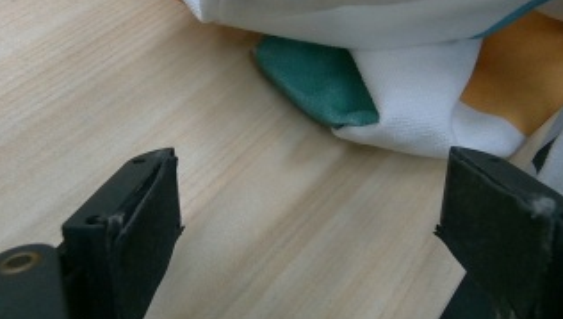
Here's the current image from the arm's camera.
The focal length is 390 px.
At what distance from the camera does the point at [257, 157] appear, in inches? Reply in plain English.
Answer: The distance from the camera to the point at [257, 157] is 5.2 in.
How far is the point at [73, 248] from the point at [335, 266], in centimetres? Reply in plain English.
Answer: The distance of the point at [73, 248] from the point at [335, 266] is about 8.0 cm.
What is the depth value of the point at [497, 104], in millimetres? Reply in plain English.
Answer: Looking through the camera, the point at [497, 104] is about 144 mm away.
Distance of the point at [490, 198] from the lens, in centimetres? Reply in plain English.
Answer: The point at [490, 198] appears at a camera distance of 7.5 cm.
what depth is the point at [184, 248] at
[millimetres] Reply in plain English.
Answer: From the viewpoint of this photo, the point at [184, 248] is 117 mm away.
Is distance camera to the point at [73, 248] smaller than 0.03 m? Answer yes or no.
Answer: No.
